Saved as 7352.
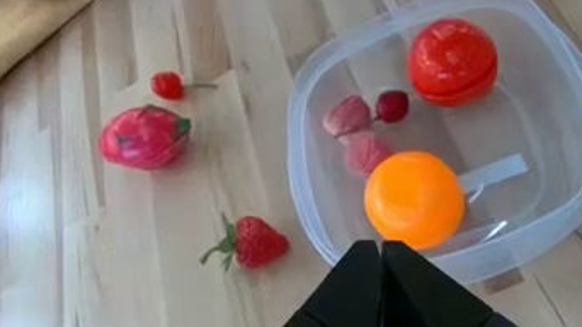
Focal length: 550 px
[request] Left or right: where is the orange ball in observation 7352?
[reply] right
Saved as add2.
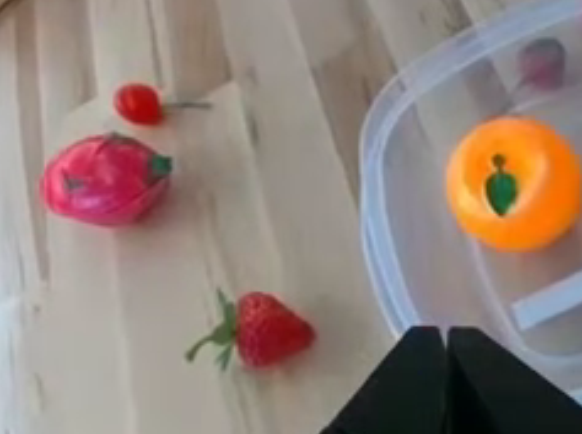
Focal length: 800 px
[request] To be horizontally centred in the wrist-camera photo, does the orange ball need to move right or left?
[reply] left
